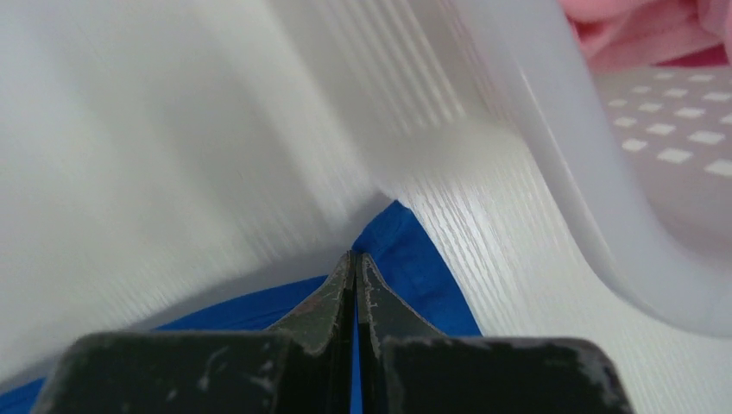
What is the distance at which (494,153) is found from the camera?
0.166 meters

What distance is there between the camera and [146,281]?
160 millimetres

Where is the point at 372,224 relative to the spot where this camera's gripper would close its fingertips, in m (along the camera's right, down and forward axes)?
(0.007, -0.014, 0.014)

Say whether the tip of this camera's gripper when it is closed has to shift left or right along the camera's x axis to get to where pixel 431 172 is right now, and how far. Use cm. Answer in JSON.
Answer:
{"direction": "right", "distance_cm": 3.2}

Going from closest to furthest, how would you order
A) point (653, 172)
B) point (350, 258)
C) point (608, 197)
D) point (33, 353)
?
point (608, 197) < point (653, 172) < point (350, 258) < point (33, 353)

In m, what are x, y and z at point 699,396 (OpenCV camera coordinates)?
(0.179, 0.100, 0.198)

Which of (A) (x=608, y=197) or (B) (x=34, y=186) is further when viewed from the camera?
(B) (x=34, y=186)

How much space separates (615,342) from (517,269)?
2.73 inches

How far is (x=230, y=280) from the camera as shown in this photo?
0.163 meters

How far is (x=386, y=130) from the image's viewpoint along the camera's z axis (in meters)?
0.159

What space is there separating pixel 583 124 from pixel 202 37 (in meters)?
0.142

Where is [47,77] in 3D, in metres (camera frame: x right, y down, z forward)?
(-0.124, -0.051, 0.143)

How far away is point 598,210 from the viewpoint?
0.066 meters

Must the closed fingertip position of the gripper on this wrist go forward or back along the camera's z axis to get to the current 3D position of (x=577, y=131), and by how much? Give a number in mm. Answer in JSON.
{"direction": "back", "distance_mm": 87}

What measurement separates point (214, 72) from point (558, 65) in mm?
132

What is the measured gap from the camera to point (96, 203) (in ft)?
0.500

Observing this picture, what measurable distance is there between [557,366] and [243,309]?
0.152 meters

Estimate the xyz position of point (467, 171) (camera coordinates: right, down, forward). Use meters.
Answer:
(0.045, -0.017, 0.166)

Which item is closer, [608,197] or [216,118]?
[608,197]

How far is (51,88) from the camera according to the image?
0.472 feet

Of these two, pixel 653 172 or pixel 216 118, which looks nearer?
pixel 653 172

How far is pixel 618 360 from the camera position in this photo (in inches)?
7.48

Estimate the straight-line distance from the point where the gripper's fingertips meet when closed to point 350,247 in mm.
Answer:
18

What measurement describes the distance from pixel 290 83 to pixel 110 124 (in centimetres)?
7.4

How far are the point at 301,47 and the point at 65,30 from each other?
0.090 metres

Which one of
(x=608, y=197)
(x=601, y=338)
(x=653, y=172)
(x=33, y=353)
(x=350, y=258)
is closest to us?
(x=608, y=197)

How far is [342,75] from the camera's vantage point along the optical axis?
6.06 inches
